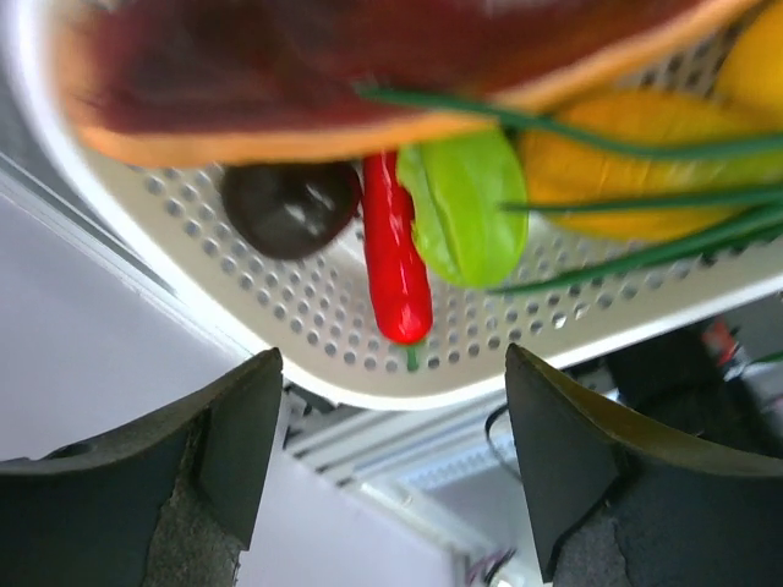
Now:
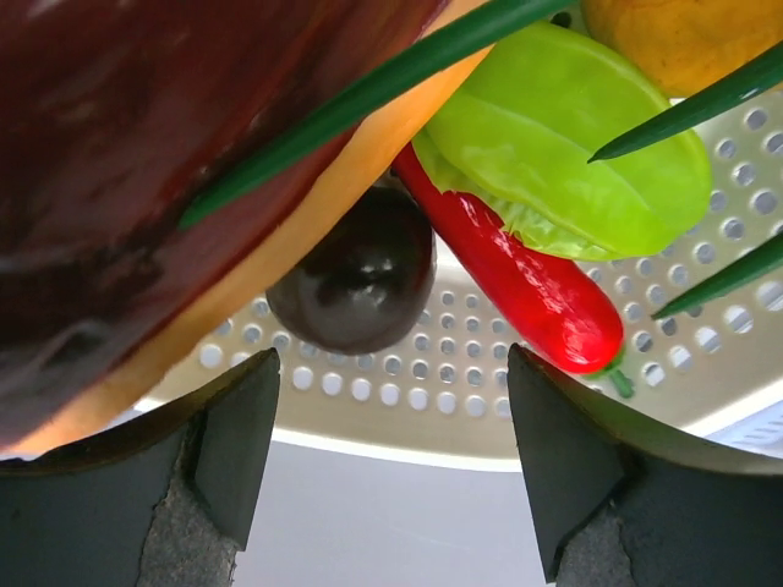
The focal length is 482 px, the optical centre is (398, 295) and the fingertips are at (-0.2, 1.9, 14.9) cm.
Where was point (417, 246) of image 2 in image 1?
[352, 206]
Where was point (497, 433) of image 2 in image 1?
[319, 360]
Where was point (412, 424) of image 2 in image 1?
[268, 324]
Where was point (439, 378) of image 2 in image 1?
[297, 307]
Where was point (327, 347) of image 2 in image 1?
[241, 235]
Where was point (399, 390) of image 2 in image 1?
[269, 298]
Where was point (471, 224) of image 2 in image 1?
[389, 213]
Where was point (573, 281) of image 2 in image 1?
[420, 282]
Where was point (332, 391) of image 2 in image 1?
[226, 269]
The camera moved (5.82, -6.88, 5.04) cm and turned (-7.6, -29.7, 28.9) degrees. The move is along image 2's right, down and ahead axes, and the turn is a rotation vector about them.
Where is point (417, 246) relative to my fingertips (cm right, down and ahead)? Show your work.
Same point in image 1: (352, 206)
Lens distortion: small
Without the rotation = (352, 206) rotated by (7.6, 29.7, -28.9) degrees = (545, 102)
Shift in y = 102 - 246 = -144 px
Pixels from centre = 102 - 295 = -193 px
Depth = (focal length * move down - pixels from centre * move ahead) / shift = (482 * (-6.88) - (-193) * 5.04) / (-144) = (-3316.16 - (-972.72)) / (-144) = -2343.44 / (-144) = 16.3 cm
Right of the camera = (x - centre x) * depth / focal length = (417 - 398) * 16.3 / 482 = 0.6 cm
Down from the camera = (y - centre y) * depth / focal length = (246 - 295) * 16.3 / 482 = -1.7 cm
Offset = (right, down, depth) - fingertips = (0.6, -1.7, 16.3) - (-0.2, 1.9, 14.9) = (0.8, -3.6, 1.4) cm
Is that point where the fingertips would close? no
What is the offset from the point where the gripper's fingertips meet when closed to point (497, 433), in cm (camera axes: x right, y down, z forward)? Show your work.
Same point in image 1: (319, 360)
Lens distortion: small
Without the rotation = (319, 360) rotated by (7.6, 29.7, -28.9) degrees = (594, 265)
Shift in y = 265 - 433 = -168 px
Pixels from centre = 265 - 295 = -30 px
Depth = (focal length * move down - pixels from centre * move ahead) / shift = (482 * (-6.88) - (-30) * 5.04) / (-168) = (-3316.16 - (-151.2)) / (-168) = -3164.96 / (-168) = 18.8 cm
Right of the camera = (x - centre x) * depth / focal length = (497 - 398) * 18.8 / 482 = 3.9 cm
Down from the camera = (y - centre y) * depth / focal length = (433 - 295) * 18.8 / 482 = 5.4 cm
Offset = (right, down, depth) - fingertips = (3.9, 5.4, 18.8) - (-0.2, 1.9, 14.9) = (4.1, 3.5, 3.9) cm
Is that point where the fingertips would close? no
